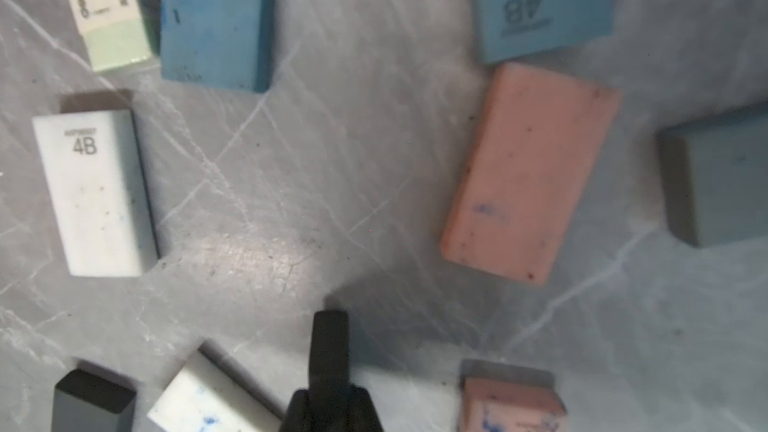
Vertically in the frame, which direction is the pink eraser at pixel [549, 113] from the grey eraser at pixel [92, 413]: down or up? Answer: up
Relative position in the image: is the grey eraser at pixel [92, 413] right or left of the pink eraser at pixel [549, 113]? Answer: left
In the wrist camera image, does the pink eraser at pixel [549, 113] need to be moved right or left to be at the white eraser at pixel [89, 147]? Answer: left
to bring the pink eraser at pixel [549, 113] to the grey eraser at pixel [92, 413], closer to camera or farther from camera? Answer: farther
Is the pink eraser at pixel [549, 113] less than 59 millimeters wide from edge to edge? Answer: yes
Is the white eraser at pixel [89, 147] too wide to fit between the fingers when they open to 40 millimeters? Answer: no
